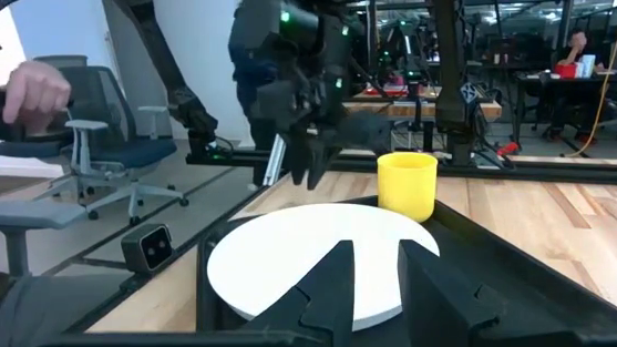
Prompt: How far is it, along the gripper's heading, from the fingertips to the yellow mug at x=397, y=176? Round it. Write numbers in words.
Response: thirty-nine centimetres

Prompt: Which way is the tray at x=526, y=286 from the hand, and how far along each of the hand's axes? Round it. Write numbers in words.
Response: eighteen centimetres right; sixteen centimetres down; twenty-three centimetres forward

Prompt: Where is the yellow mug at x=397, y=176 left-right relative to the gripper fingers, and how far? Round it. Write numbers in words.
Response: five centimetres right

